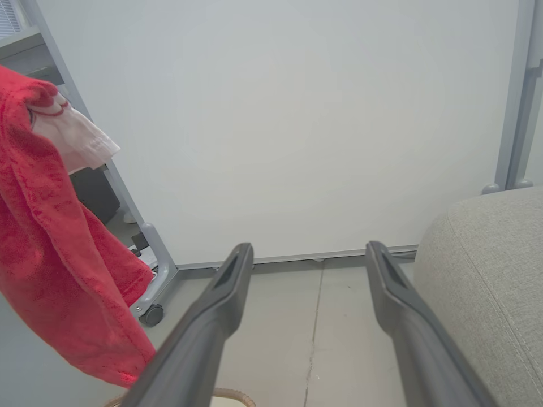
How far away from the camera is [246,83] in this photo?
57.7cm

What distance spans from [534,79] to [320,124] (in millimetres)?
427

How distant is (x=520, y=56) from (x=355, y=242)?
1.745 feet

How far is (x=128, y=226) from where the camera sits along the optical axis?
4.714ft

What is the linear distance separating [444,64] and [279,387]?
2.277ft

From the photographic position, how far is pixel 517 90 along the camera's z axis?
0.48 m

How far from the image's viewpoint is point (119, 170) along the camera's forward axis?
74.2 centimetres

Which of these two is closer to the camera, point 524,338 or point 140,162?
point 524,338

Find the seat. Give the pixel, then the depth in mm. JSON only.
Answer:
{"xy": [537, 282], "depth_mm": 213}

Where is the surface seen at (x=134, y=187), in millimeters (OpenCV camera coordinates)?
(-356, -42, 761)

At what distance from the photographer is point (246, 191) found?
711 mm

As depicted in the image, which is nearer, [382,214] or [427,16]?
[427,16]

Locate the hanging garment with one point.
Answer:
(28,226)

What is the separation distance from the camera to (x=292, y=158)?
645 mm

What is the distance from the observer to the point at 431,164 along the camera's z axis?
1.940 feet

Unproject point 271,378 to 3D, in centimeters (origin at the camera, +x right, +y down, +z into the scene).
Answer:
(0.0, 34.5, 54.4)

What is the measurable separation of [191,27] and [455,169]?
62.8cm

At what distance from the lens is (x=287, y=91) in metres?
0.57

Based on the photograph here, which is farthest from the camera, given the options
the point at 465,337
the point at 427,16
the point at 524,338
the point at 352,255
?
the point at 352,255
